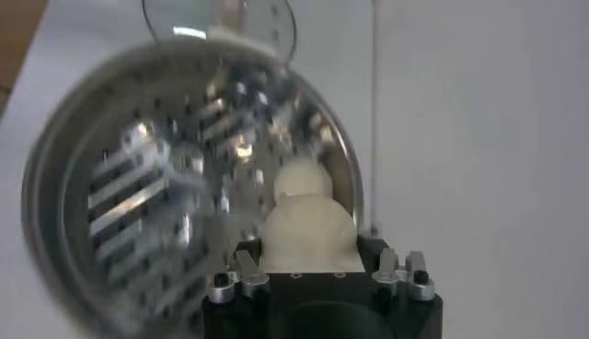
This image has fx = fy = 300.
Operator: Say the depth of the spot at pixel column 475, row 151. (in cm) Format: JSON
Robot: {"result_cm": 43.6}
Operator: Say the depth of the spot at pixel column 339, row 84. (in cm) Format: JSON
Robot: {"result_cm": 64.3}
Operator: Say the depth of the spot at pixel column 109, row 288. (in cm) Format: JSON
Robot: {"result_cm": 27.8}
Operator: Say the depth of the spot at pixel column 246, row 222. (in cm) Format: JSON
Robot: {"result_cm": 34.9}
